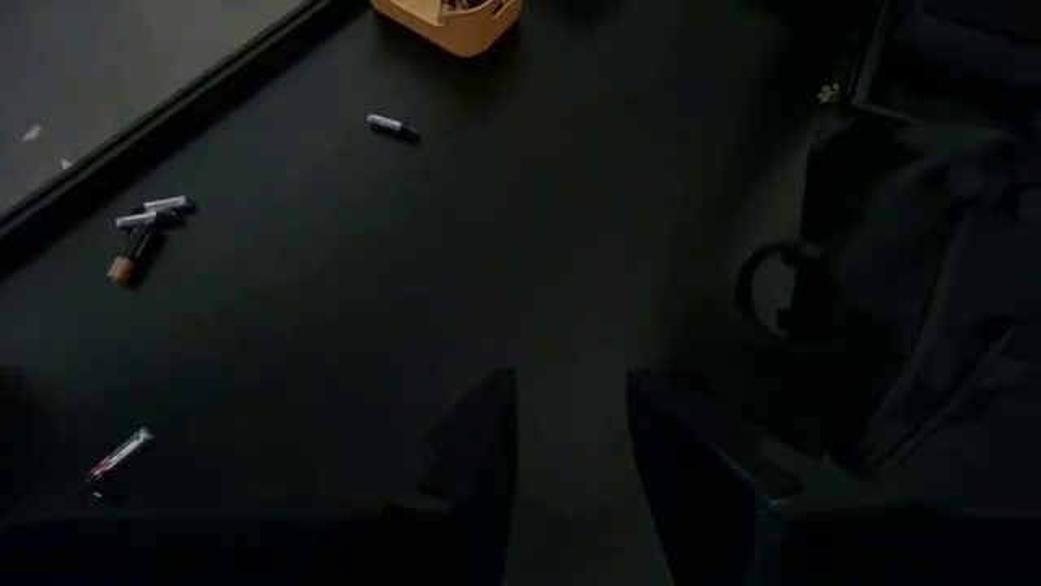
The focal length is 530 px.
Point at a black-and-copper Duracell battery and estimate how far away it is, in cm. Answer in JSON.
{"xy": [142, 235], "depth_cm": 40.9}
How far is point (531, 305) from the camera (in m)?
0.40
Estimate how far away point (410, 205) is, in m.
0.43
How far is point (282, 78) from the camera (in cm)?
47.7
